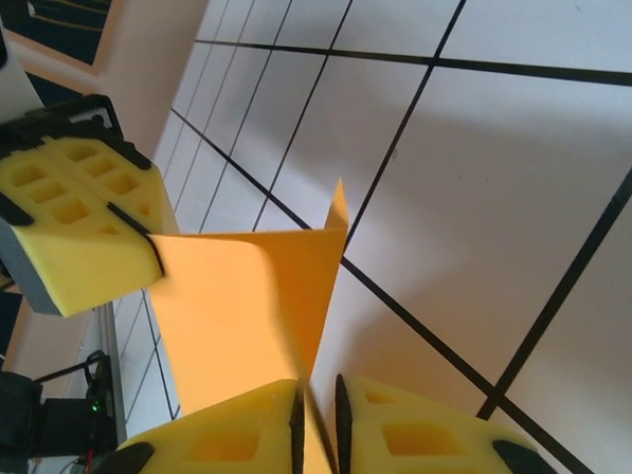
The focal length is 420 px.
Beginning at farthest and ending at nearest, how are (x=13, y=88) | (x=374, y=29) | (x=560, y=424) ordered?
(x=374, y=29) → (x=13, y=88) → (x=560, y=424)

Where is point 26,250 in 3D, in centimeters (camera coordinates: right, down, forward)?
(-8.5, 0.4, 12.1)

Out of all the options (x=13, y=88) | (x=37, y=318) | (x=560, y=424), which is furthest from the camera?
(x=37, y=318)

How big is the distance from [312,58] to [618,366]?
0.818 ft

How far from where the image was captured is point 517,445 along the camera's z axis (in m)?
0.06

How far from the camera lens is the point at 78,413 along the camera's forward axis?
461 mm

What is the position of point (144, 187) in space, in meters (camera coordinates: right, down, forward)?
(-0.059, -0.017, 0.143)

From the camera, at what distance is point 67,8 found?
57.3 centimetres

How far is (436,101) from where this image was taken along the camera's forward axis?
0.18m

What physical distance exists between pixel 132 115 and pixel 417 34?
22.06 inches

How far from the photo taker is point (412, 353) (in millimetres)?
159

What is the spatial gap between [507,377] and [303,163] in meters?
0.17

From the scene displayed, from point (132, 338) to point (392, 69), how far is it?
0.43 m

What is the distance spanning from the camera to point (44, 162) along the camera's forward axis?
14.2 cm

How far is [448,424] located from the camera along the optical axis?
6.7 centimetres

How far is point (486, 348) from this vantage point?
0.14 m

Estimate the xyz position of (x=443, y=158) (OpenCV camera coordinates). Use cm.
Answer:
(5.1, -3.2, 17.0)

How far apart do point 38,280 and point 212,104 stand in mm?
358

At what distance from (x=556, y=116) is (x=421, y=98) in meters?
0.07

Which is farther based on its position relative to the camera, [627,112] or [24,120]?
[24,120]

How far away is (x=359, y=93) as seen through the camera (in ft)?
0.76

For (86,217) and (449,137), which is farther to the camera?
(449,137)

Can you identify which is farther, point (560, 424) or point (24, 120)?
point (24, 120)
